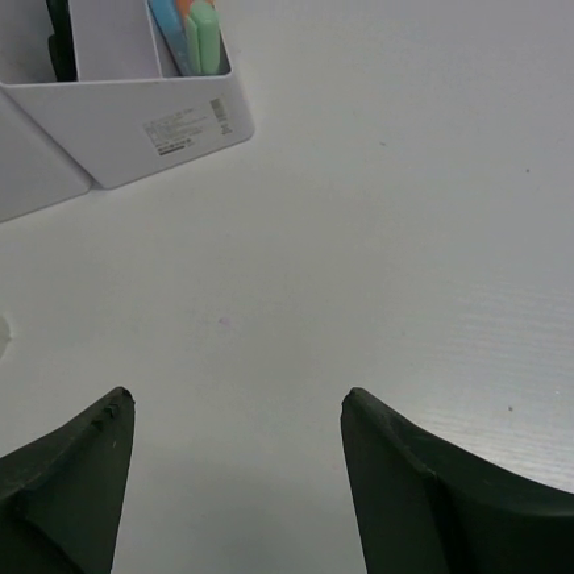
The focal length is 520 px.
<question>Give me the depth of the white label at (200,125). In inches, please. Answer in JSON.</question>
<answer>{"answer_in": 15.8}</answer>
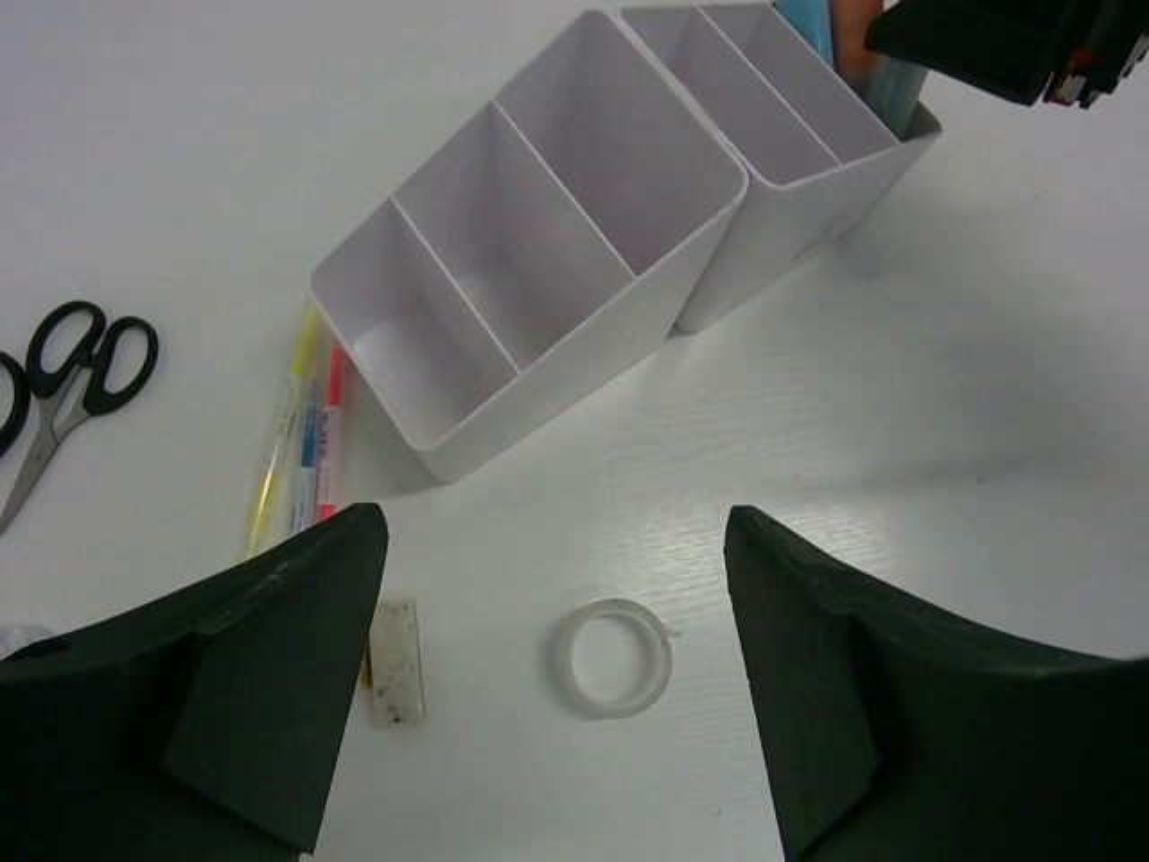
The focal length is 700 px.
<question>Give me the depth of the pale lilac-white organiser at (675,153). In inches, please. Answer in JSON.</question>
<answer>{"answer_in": 10.1}</answer>
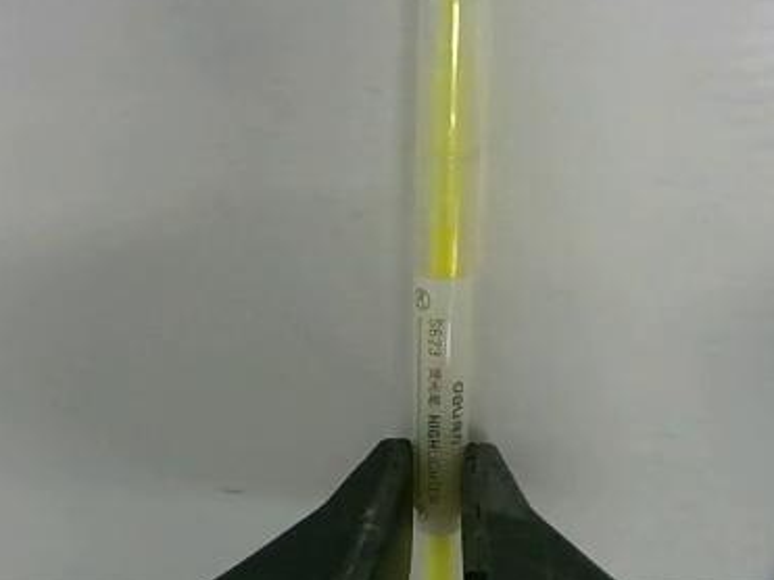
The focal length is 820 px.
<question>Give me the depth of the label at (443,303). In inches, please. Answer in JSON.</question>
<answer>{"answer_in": 5.5}</answer>
